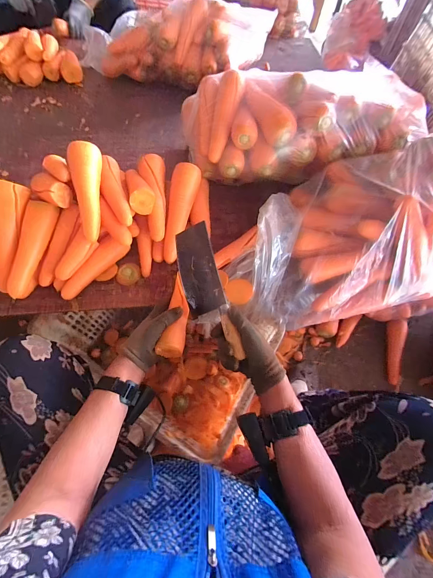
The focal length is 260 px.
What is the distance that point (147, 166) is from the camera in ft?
1.917

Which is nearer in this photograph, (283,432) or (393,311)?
(283,432)

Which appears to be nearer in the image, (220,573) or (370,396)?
(220,573)

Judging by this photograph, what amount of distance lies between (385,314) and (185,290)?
66.7cm

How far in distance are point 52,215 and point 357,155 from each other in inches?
26.10

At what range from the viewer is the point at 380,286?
21.32 inches

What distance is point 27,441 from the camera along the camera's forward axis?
385 millimetres

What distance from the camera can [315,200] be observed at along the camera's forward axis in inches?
22.87

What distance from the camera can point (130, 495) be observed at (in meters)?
0.314

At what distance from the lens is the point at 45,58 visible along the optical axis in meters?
0.825

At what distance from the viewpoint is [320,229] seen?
54.3cm

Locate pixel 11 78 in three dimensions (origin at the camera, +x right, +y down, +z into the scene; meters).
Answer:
(-0.660, -0.676, 0.843)

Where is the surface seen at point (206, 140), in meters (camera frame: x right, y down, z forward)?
(-0.023, -0.329, 0.590)

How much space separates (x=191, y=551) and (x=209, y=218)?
56.7cm

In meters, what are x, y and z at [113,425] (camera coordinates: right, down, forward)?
(-0.159, 0.210, 0.398)

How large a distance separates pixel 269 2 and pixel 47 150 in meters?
1.049

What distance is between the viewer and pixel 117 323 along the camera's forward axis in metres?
0.864

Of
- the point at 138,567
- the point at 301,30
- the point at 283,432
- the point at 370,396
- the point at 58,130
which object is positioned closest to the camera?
the point at 138,567

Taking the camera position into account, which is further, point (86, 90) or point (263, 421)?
point (86, 90)

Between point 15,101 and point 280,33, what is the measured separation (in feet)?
3.339

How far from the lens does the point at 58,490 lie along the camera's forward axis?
321mm

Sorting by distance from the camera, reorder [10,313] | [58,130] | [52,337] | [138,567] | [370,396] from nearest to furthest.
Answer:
[138,567] → [370,396] → [10,313] → [52,337] → [58,130]

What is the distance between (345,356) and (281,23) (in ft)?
4.185
